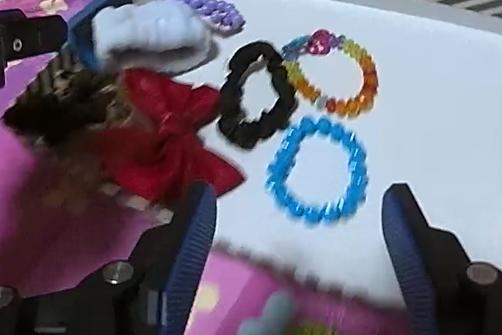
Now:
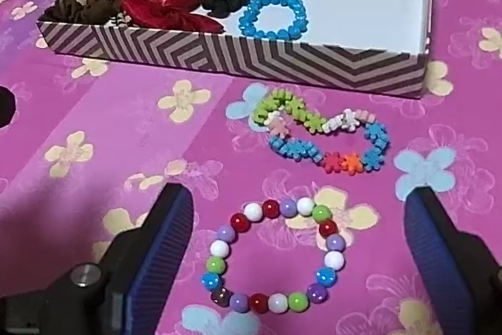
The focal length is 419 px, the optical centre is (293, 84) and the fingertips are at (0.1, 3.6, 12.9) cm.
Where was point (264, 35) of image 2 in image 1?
[302, 209]
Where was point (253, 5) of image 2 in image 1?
[290, 137]
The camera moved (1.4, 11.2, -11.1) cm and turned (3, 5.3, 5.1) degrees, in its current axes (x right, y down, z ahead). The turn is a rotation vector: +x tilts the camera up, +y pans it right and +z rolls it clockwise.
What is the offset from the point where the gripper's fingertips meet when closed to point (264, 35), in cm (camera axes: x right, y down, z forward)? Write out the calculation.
In image 1: (302, 209)
Lens distortion: small
With the camera's turn undone = (302, 209) rotated by (-3, -5.3, -5.1) degrees = (275, 234)
Shift in y = 234 - 35 = 199 px
Pixels from centre = 234 - 84 = 150 px
Depth = (focal length * move down - pixels from centre * move ahead) / shift = (419 * 11.2 - 150 * (-11.1)) / 199 = (4692.8 - (-1665)) / 199 = 6357.8 / 199 = 31.9 cm
Right of the camera = (x - centre x) * depth / focal length = (264 - 293) * 31.9 / 419 = -2.2 cm
Down from the camera = (y - centre y) * depth / focal length = (35 - 84) * 31.9 / 419 = -3.7 cm
From the fingertips = (right, down, depth) - fingertips = (-2.2, -3.7, 31.9) - (0.1, 3.6, 12.9) = (-2.3, -7.3, 19.0) cm
Between the fingers? no
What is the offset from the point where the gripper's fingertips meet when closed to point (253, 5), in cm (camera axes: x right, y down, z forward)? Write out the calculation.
In image 1: (290, 137)
Lens distortion: small
With the camera's turn undone = (290, 137) rotated by (-3, -5.3, -5.1) degrees = (257, 162)
Shift in y = 162 - 5 = 157 px
Pixels from centre = 162 - 84 = 78 px
Depth = (focal length * move down - pixels from centre * move ahead) / shift = (419 * 11.2 - 78 * (-11.1)) / 157 = (4692.8 - (-865.8)) / 157 = 5558.6 / 157 = 35.4 cm
Right of the camera ~ -3.5 cm
Down from the camera ~ -6.8 cm
From the fingertips = (right, down, depth) - fingertips = (-3.5, -6.8, 35.4) - (0.1, 3.6, 12.9) = (-3.6, -10.4, 22.5) cm
Between the fingers? no
